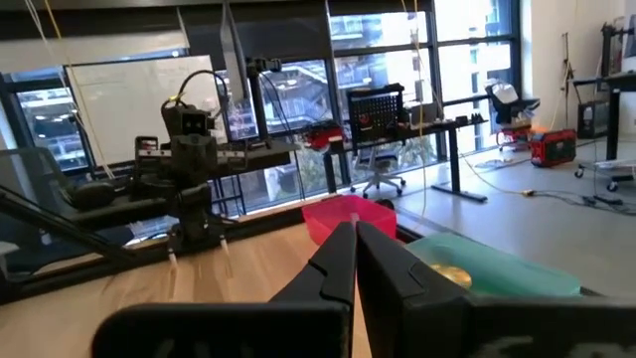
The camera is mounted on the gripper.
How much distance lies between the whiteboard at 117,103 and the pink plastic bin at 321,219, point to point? 2.75 m.
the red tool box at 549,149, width 0.47 m.
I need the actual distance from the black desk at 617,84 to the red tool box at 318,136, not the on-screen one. 2.72 m.
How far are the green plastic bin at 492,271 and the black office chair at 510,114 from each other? 4.65 m.
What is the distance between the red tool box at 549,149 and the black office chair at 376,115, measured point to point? 2.37 m.
